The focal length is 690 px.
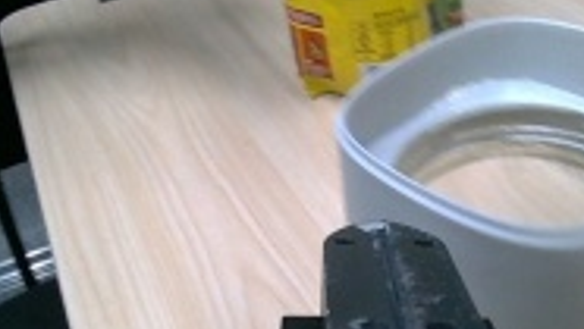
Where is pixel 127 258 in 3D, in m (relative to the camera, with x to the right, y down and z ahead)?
(-0.069, 0.040, 0.285)

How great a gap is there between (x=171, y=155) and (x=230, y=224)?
0.067 meters

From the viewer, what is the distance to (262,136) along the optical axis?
1.123ft

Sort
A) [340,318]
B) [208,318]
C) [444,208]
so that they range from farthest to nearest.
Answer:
1. [208,318]
2. [444,208]
3. [340,318]

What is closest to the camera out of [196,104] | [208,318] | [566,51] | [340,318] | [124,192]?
[340,318]

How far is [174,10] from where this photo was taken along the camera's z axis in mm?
485

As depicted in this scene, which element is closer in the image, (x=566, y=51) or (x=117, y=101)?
(x=566, y=51)

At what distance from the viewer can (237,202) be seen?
0.994 ft

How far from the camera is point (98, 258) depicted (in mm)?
288

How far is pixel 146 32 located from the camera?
46.1 centimetres

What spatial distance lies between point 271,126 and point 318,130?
0.083 feet

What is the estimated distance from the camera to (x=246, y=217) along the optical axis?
29.4 cm

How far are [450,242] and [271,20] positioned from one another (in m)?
0.348

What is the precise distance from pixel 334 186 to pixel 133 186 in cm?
9.6

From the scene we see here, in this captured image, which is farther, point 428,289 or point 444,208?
point 444,208

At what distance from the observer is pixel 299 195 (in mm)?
300

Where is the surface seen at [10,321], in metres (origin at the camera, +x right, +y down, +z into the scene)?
(-0.147, 0.082, 0.355)

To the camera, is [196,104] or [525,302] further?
[196,104]

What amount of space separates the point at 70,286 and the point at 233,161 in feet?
0.314

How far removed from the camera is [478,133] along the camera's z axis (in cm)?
18.5

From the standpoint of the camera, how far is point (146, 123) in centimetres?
36.9

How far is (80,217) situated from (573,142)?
0.218 metres

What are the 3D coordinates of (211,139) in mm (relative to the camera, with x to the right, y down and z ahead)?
(-40, -12, 346)
